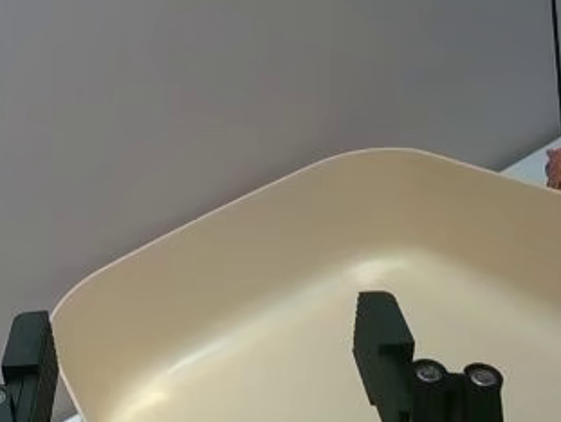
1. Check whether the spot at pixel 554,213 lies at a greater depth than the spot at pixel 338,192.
No.
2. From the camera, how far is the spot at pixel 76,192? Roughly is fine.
Along the camera's viewing axis, the spot at pixel 76,192 is 37 centimeters out.
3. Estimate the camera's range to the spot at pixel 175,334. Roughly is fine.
Measured from the camera, the spot at pixel 175,334 is 41 centimeters away.
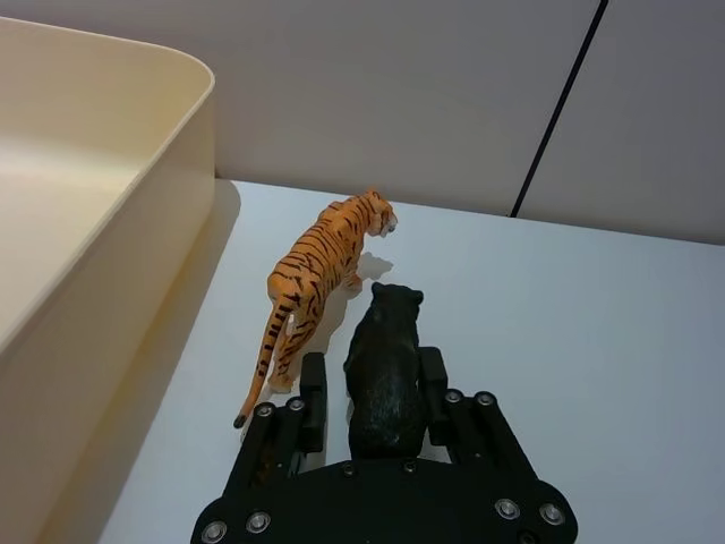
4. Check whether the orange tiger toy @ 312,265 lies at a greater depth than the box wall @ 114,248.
Yes.
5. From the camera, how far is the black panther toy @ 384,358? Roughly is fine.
Along the camera's viewing axis, the black panther toy @ 384,358 is 15 centimeters out.
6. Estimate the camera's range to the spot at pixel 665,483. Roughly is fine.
Measured from the camera, the spot at pixel 665,483 is 19 centimeters away.
